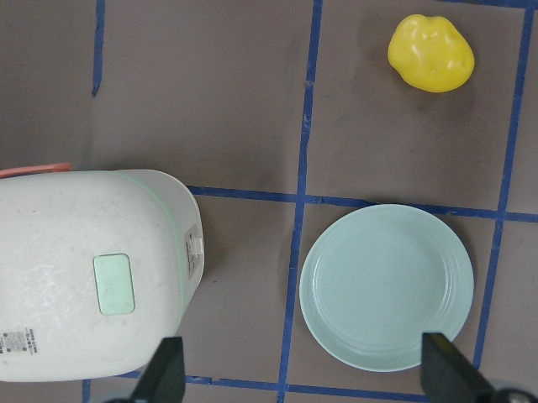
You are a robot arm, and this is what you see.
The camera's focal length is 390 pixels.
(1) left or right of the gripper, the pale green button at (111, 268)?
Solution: Left
